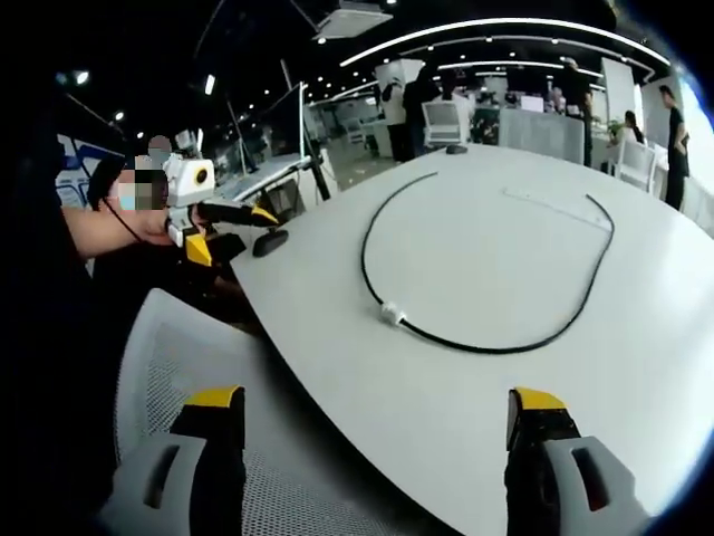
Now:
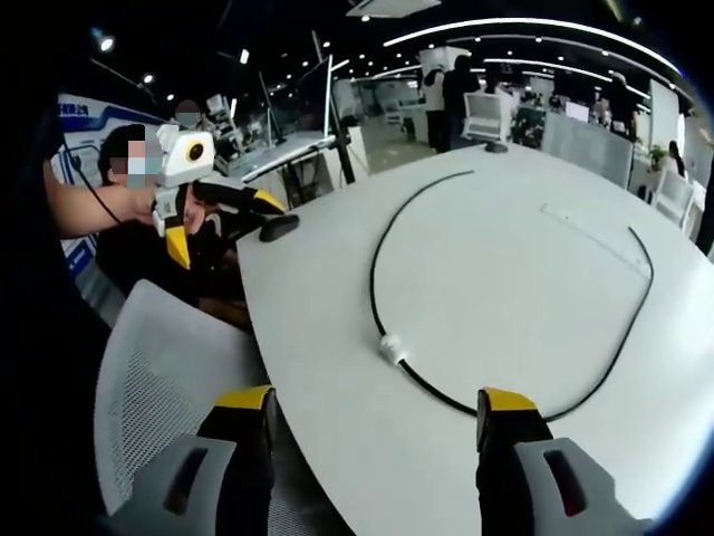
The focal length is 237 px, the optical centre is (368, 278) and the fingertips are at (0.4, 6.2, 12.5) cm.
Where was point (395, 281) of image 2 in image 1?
[384, 265]
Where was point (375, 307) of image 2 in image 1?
[370, 286]
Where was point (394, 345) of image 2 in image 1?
[392, 309]
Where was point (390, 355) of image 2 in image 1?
[391, 318]
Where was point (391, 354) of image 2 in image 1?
[391, 317]
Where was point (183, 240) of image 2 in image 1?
[203, 244]
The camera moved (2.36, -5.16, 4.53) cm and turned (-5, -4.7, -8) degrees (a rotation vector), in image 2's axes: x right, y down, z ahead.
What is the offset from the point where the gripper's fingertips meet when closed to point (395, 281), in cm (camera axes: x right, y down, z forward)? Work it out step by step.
Match in image 1: (384, 265)
Lens distortion: small
Without the rotation = (384, 265) rotated by (5, 4.7, 8) degrees = (407, 248)
Shift in y = 248 − 281 = -33 px
Pixels from centre = 248 − 278 = -30 px
Depth = (focal length × move down − pixels from centre × move ahead) / shift = (237 × (-5.16) − (-30) × 4.53) / (-33) = (-1222.92 − (-135.9)) / (-33) = -1087.02 / (-33) = 32.9 cm
Right of the camera = (x − centre x) × depth / focal length = (395 − 368) × 32.9 / 237 = 3.7 cm
Down from the camera = (y − centre y) × depth / focal length = (281 − 278) × 32.9 / 237 = 0.4 cm
Offset = (right, down, depth) − fingertips = (3.7, 0.4, 32.9) − (0.4, 6.2, 12.5) = (3.3, -5.8, 20.4) cm
Between the fingers? no
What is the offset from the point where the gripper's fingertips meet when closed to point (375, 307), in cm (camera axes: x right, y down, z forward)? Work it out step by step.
Match in image 1: (370, 286)
Lens distortion: small
Without the rotation = (370, 286) rotated by (5, 4.7, 8) degrees = (390, 267)
Shift in y = 267 − 307 = -40 px
Pixels from centre = 267 − 278 = -11 px
Depth = (focal length × move down − pixels from centre × move ahead) / shift = (237 × (-5.16) − (-11) × 4.53) / (-40) = (-1222.92 − (-49.83)) / (-40) = -1173.09 / (-40) = 29.3 cm
Right of the camera = (x − centre x) × depth / focal length = (375 − 368) × 29.3 / 237 = 0.9 cm
Down from the camera = (y − centre y) × depth / focal length = (307 − 278) × 29.3 / 237 = 3.6 cm
Offset = (right, down, depth) − fingertips = (0.9, 3.6, 29.3) − (0.4, 6.2, 12.5) = (0.5, -2.6, 16.8) cm
Between the fingers? no
